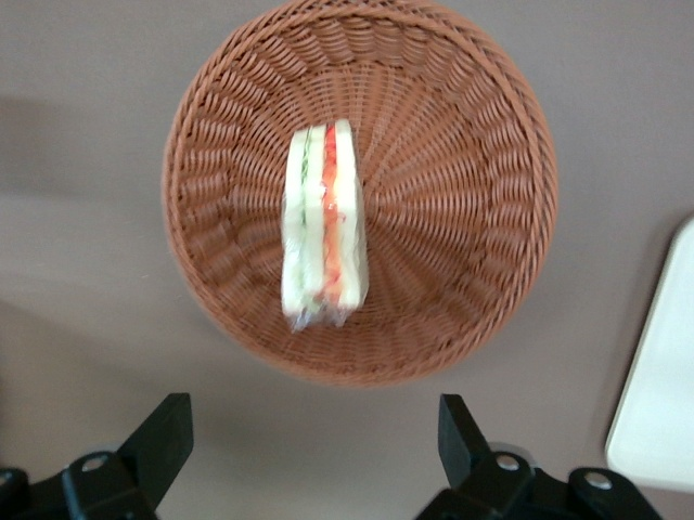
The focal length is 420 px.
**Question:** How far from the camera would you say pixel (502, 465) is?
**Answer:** approximately 102 millimeters

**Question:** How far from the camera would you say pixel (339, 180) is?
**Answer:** approximately 289 millimeters

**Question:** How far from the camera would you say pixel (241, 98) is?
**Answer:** approximately 323 millimeters

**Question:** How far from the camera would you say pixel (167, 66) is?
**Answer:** approximately 347 millimeters

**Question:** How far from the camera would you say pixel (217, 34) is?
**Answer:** approximately 337 millimeters

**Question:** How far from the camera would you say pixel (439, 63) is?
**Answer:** approximately 302 millimeters

